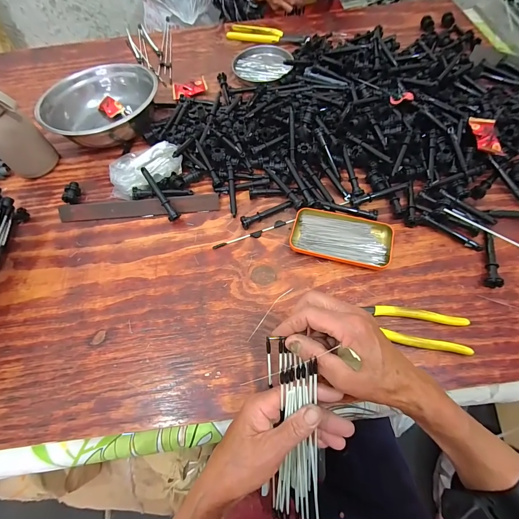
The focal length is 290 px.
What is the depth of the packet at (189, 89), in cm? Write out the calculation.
Edge pixels: (172, 92), (206, 84)
Actual size: about 7.6 cm
Size in the image = sqrt((206 - 172)^2 + (92 - 84)^2) = 35 px
Distance = focal length * actual size / size in the image = 290 * 7.6 / 35 = 63.0 cm
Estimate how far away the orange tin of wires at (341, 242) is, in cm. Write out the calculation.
Edge pixels: (292, 227), (392, 249)
Actual size: about 15.2 cm
Size in the image = sqrt((392 - 292)^2 + (249 - 227)^2) = 102 px
Distance = focal length * actual size / size in the image = 290 * 15.2 / 102 = 43.2 cm
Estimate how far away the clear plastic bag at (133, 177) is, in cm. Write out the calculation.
Edge pixels: (112, 192), (182, 157)
Actual size: about 13.4 cm
Size in the image = sqrt((182 - 112)^2 + (192 - 157)^2) = 78 px
Distance = focal length * actual size / size in the image = 290 * 13.4 / 78 = 49.8 cm
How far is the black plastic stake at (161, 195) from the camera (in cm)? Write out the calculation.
Edge pixels: (141, 168), (176, 220)
Actual size: about 9.9 cm
Size in the image = sqrt((176 - 141)^2 + (220 - 168)^2) = 63 px
Distance = focal length * actual size / size in the image = 290 * 9.9 / 63 = 45.6 cm
